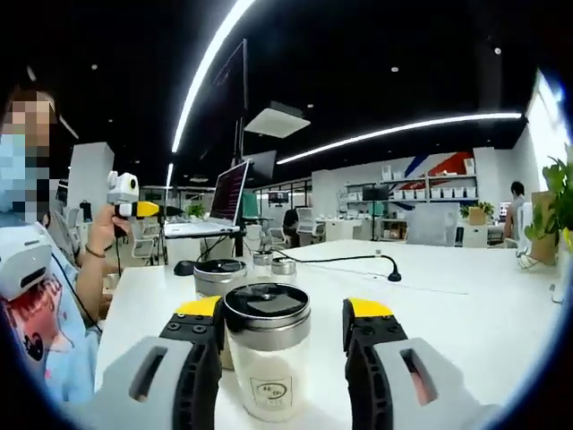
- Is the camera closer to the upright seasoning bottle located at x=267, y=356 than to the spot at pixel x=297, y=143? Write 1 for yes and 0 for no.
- 1
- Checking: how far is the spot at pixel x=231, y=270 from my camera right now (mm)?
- Roughly 165 mm from the viewpoint.
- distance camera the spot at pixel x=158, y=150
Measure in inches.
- Around 154.7 in.
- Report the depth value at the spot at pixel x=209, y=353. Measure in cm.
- Its depth is about 5.9 cm.
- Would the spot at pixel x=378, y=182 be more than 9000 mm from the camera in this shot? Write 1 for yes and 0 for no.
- 0
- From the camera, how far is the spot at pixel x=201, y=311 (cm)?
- The depth is 8.5 cm.
